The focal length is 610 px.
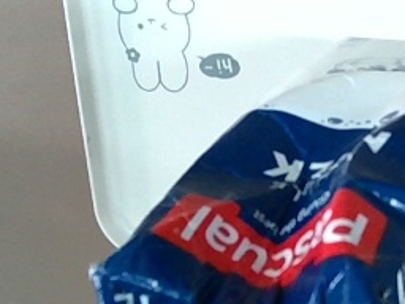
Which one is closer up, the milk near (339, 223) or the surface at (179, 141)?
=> The milk near (339, 223)
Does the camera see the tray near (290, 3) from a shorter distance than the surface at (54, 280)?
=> Yes
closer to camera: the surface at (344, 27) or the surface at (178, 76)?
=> The surface at (344, 27)
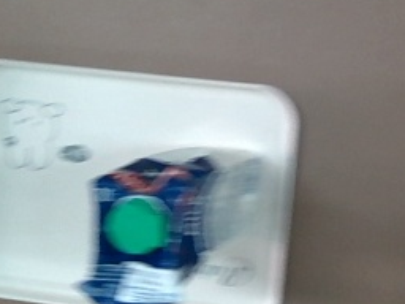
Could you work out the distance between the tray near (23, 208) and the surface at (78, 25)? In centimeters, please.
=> Approximately 17.7 centimetres
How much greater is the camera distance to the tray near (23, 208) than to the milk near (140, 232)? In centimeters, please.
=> Approximately 24.6 centimetres
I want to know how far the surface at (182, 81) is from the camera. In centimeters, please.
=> Approximately 55.4 centimetres
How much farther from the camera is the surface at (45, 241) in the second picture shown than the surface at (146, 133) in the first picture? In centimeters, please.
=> 18.1 centimetres
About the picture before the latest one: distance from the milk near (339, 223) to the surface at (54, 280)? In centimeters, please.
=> Approximately 44.6 centimetres
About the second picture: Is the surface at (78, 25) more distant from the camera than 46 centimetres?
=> Yes
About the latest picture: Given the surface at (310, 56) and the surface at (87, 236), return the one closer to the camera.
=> The surface at (310, 56)
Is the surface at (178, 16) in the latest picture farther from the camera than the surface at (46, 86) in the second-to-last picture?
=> Yes
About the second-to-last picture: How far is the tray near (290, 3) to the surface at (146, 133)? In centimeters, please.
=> Approximately 14.0 centimetres
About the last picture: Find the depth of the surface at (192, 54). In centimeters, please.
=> Approximately 55.0 centimetres
